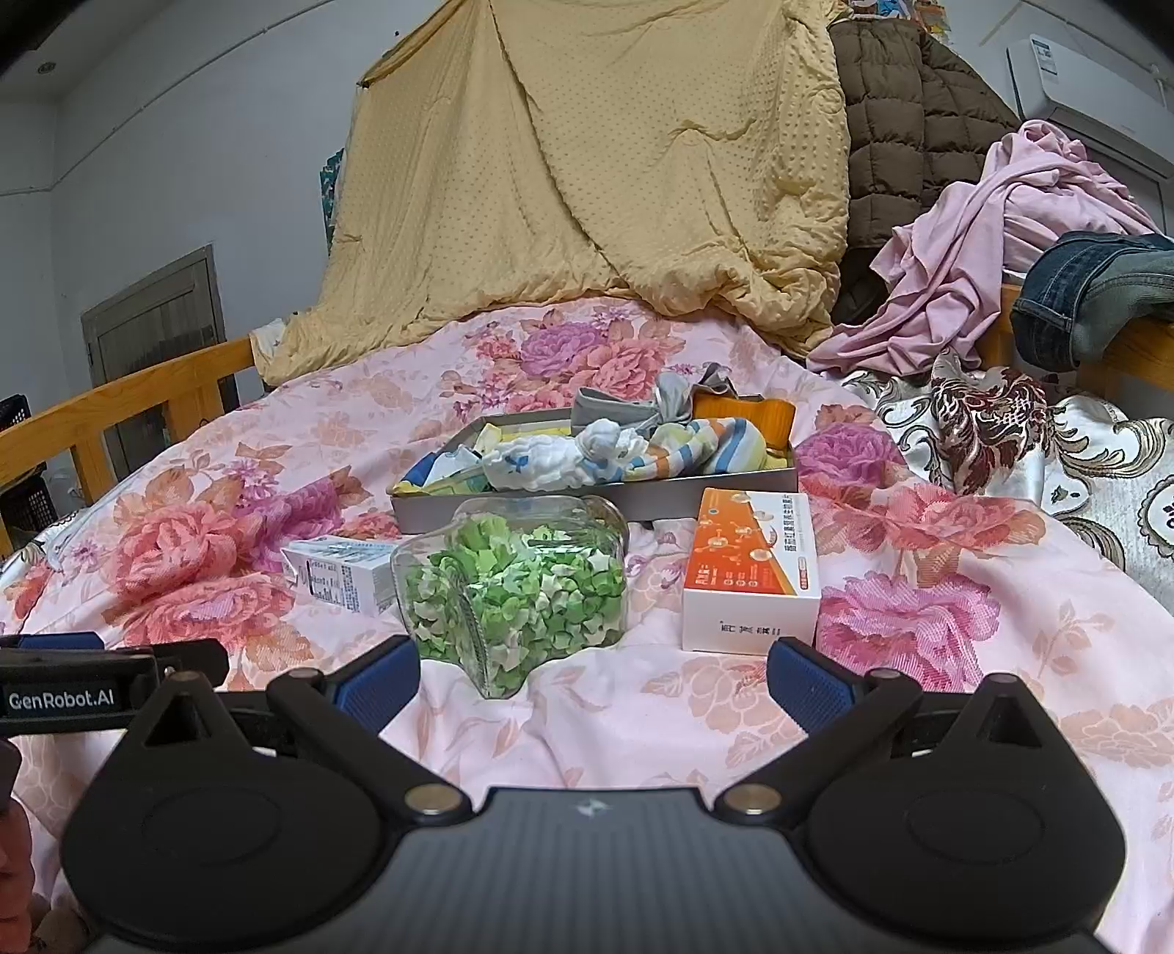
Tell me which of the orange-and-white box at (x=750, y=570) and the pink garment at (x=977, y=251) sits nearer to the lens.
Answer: orange-and-white box
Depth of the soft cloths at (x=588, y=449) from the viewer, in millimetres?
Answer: 395
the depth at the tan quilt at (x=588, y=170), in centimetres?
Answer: 94
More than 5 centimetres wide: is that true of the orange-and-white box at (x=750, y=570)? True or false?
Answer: True
